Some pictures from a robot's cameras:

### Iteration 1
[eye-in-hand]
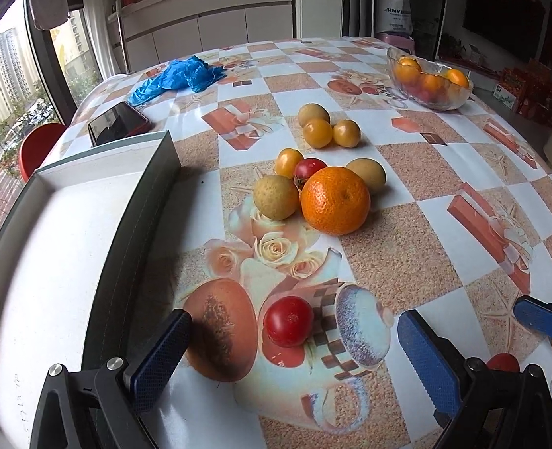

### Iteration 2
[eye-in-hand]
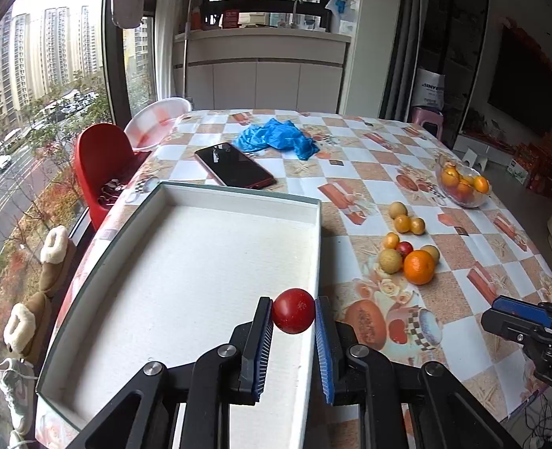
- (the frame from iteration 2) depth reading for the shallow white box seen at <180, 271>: 23cm.
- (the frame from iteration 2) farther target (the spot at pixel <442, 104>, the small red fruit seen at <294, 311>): The spot at pixel <442, 104>.
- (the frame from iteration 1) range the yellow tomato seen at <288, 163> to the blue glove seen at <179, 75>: 26cm.
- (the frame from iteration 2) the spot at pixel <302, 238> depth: 28cm.
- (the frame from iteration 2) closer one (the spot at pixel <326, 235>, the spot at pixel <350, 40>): The spot at pixel <326, 235>.
